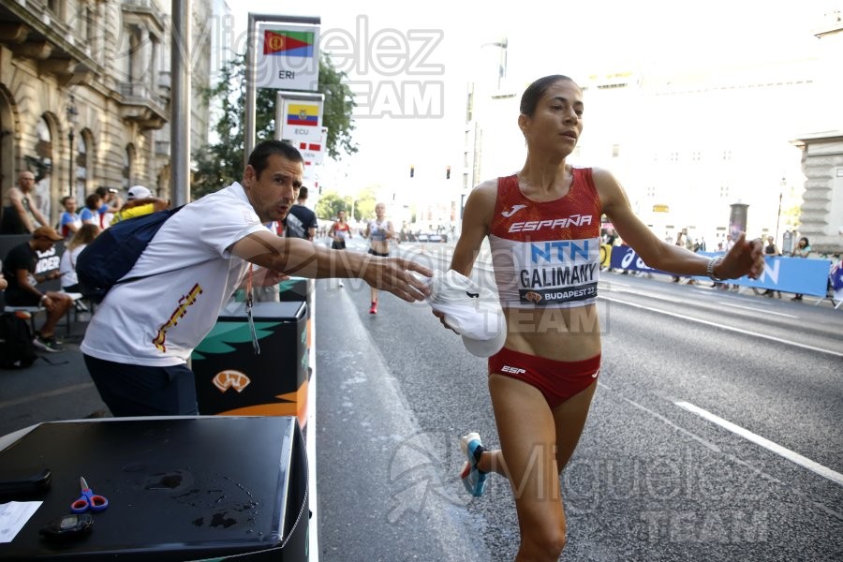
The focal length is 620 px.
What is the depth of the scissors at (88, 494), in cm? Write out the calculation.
Edges: (70, 504), (108, 504)
Physical span across the line of sight: about 9.3 cm
Span in the image = 108 - 70 = 38 px
Distance from the camera = focal length * physical span / span in the image = 620 * 9.3 / 38 = 151.7 cm
